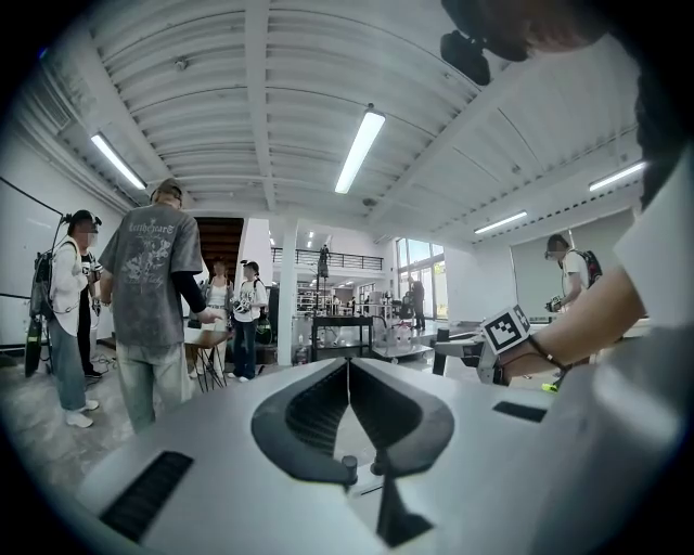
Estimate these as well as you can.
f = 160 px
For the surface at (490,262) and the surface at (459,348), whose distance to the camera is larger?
the surface at (490,262)

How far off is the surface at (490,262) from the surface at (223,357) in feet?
around 21.4 feet

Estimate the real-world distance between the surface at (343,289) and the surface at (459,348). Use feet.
around 18.1 feet

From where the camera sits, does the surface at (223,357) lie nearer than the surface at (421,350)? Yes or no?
yes

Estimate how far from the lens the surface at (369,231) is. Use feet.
around 11.2 feet

